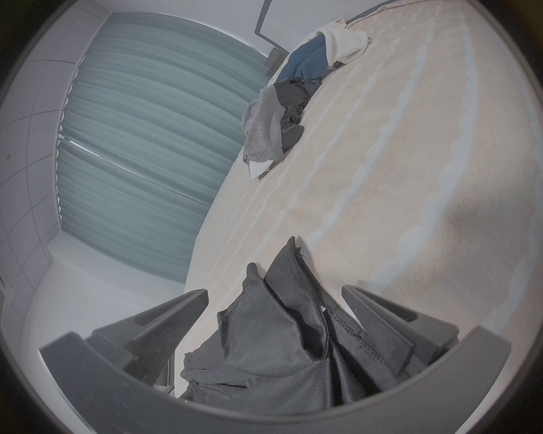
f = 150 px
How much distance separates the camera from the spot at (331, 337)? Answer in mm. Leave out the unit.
87
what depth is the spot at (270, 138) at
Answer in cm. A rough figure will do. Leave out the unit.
27
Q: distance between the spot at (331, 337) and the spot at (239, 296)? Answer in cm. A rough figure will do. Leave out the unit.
17
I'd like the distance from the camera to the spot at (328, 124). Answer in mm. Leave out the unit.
207
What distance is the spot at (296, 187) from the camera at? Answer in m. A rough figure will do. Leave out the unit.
0.22
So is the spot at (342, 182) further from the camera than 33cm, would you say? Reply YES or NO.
NO
